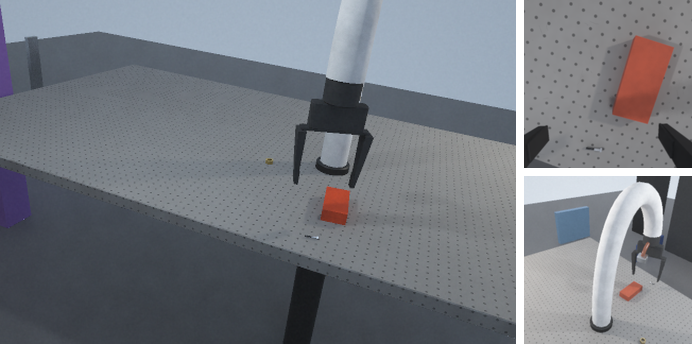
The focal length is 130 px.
<question>Camera distance of pixel (632, 1)?
A: 19.0 cm
B: 31.5 cm
C: 52.3 cm</question>
<answer>A</answer>
<question>Give the range difference of the bolt at (594, 149) relative to the block at (641, 79).
A: 4.3 cm
B: 6.9 cm</question>
<answer>A</answer>
<question>Quick one: depth of pixel (561, 63)?
A: 41.3 cm
B: 5.3 cm
C: 10.5 cm
D: 20.8 cm</question>
<answer>D</answer>
<question>Find the distance between pixel (567, 90) and the camera.
A: 41.2 cm
B: 21.4 cm</question>
<answer>B</answer>
<question>Estimate the distance between the camera and pixel (606, 33).
A: 19.8 cm
B: 36.1 cm</question>
<answer>A</answer>
<question>What distance is pixel (596, 152) from the camera at?
A: 39.4 cm
B: 13.2 cm
C: 22.7 cm
D: 68.1 cm</question>
<answer>C</answer>
<question>What's the distance to pixel (608, 108) from the camera position?
A: 5.3 cm
B: 21.5 cm
C: 10.7 cm
D: 43.4 cm</question>
<answer>B</answer>
